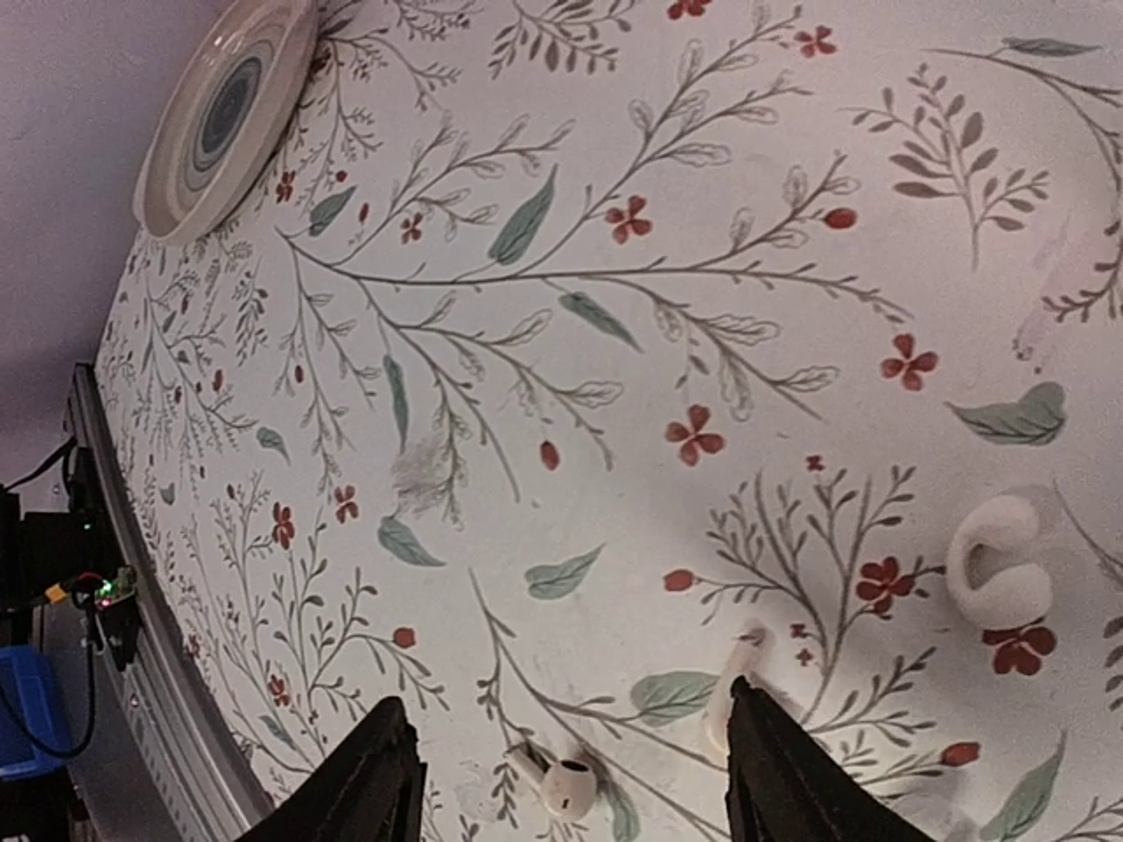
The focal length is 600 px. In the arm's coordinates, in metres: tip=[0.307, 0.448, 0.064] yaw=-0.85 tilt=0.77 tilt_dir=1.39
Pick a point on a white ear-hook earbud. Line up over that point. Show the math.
White ear-hook earbud: at (743, 662)
Where the gripper would land: (684, 652)
Offset right in the picture ≈ 0.016 m
Offset up in the picture ≈ 0.000 m
Picture right, in the arm's axes = (cos(yaw), sin(yaw)) = (cos(-0.85), sin(-0.85)) = (0.660, -0.751)
Picture up, in the arm's axes = (-sin(yaw), cos(yaw)) = (0.751, 0.660)
Move = offset right * picture right + offset up * picture up = 0.016 * (0.660, -0.751) + 0.000 * (0.751, 0.660) = (0.011, -0.012) m
Target = tip + move = (0.307, 0.448) + (0.011, -0.012) = (0.318, 0.436) m
Length of the move = sqrt(0.011^2 + (-0.012)^2) = 0.016 m
Lined up before moving (within 0.02 m)? 0.016 < 0.02, so yes
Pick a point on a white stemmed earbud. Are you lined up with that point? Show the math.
White stemmed earbud: at (564, 784)
Where the gripper would land: (684, 652)
Offset right in the picture ≈ -0.030 m
Offset up in the picture ≈ -0.039 m
Picture right, in the arm's axes = (cos(yaw), sin(yaw)) = (cos(-0.85), sin(-0.85)) = (0.660, -0.751)
Picture up, in the arm's axes = (-sin(yaw), cos(yaw)) = (0.751, 0.660)
Move = offset right * picture right + offset up * picture up = -0.030 * (0.660, -0.751) + (-0.039) * (0.751, 0.660) = (-0.049, -0.003) m
Target = tip + move = (0.307, 0.448) + (-0.049, -0.003) = (0.258, 0.445) m
Length of the move = sqrt((-0.049)^2 + (-0.003)^2) = 0.049 m
Lined up (within 0.02 m)? 0.049 >= 0.02, so no
